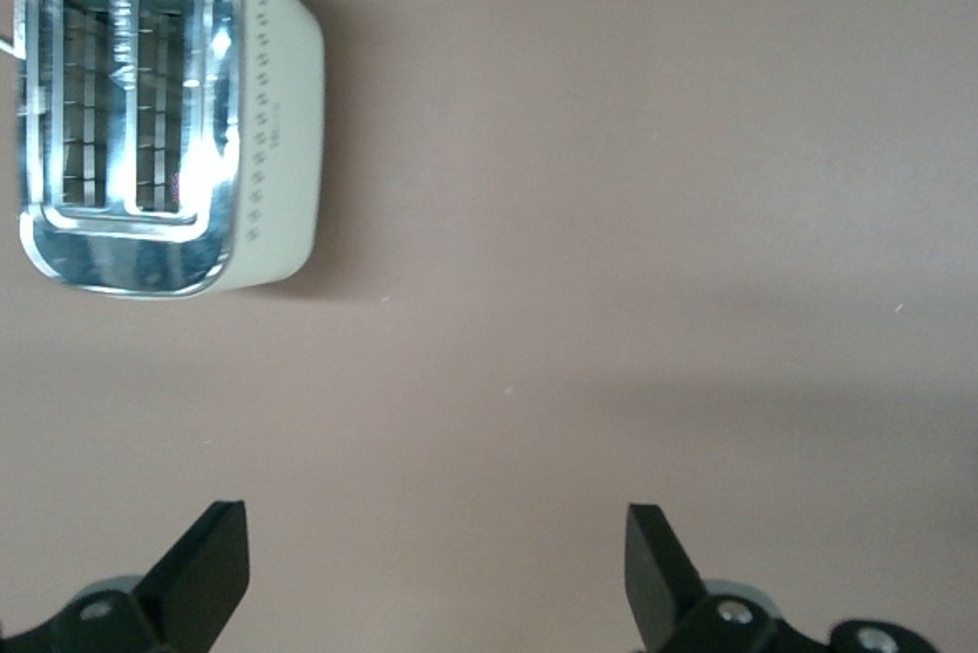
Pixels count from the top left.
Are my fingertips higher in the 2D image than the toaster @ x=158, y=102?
No

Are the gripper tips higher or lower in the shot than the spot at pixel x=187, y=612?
Higher

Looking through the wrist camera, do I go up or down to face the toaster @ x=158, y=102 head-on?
Up

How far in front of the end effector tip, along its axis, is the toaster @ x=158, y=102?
About 295 mm

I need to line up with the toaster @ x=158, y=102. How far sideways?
Left by 211 mm

